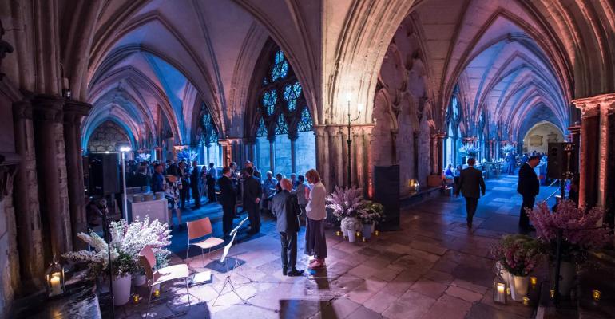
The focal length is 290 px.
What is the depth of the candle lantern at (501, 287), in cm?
337.9
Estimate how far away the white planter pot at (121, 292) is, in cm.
352.5
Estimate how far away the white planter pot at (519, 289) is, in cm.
336.5
